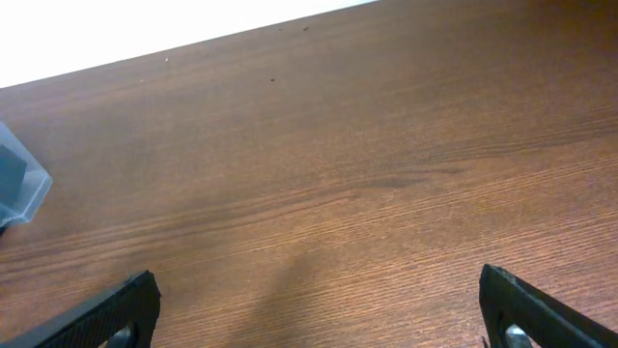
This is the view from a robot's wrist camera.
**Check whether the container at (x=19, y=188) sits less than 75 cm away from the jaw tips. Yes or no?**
Yes

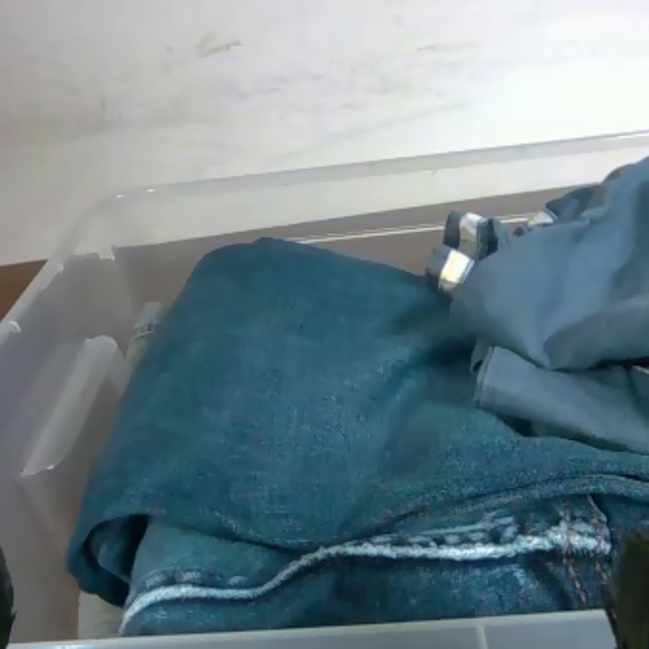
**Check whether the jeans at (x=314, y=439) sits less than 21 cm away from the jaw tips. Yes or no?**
Yes

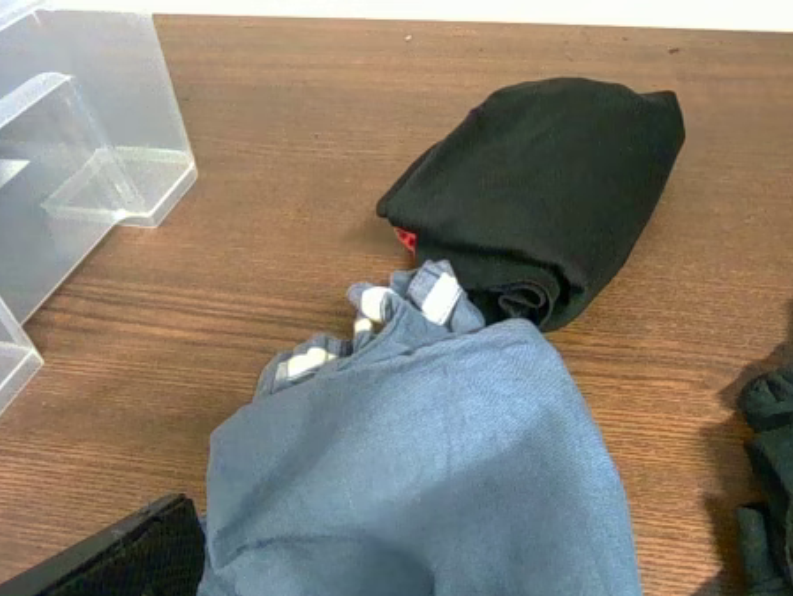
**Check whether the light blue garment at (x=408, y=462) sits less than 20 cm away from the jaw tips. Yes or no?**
Yes

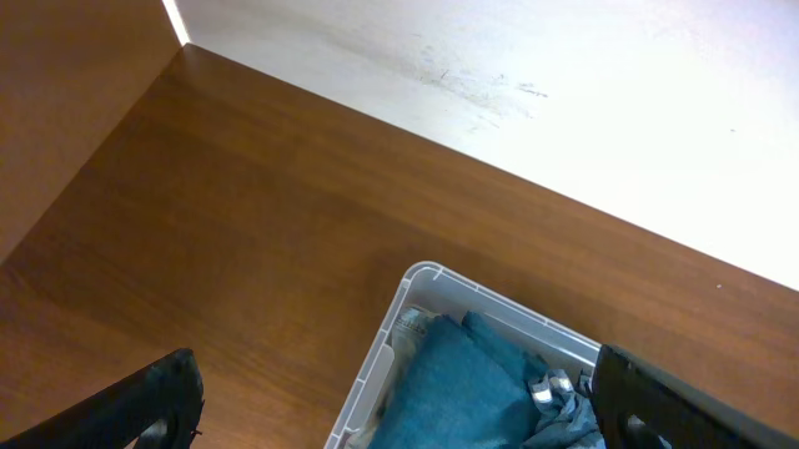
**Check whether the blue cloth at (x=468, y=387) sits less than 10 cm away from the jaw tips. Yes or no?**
No

